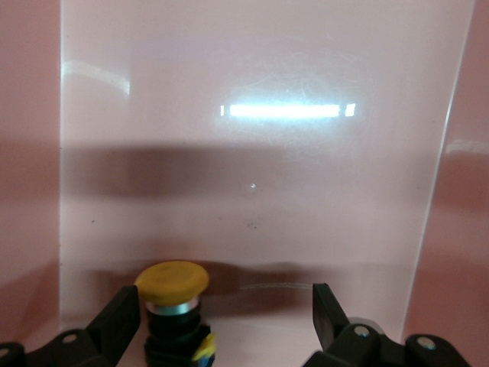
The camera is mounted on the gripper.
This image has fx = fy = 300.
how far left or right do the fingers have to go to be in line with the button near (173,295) Compared with the fingertips, the button near (173,295) sits off to the side by 1.0 inches left.
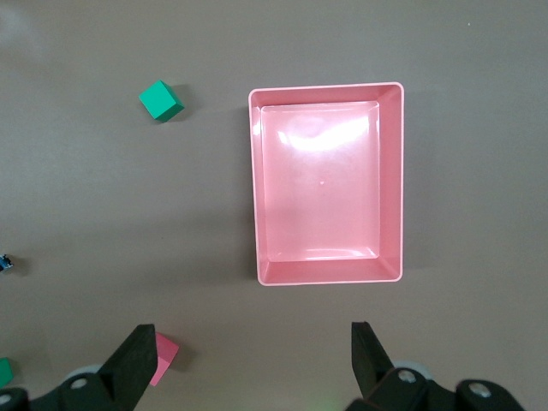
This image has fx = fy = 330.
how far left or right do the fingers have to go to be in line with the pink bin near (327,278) Compared with the fingertips, the pink bin sits off to the side by 4.1 inches right.
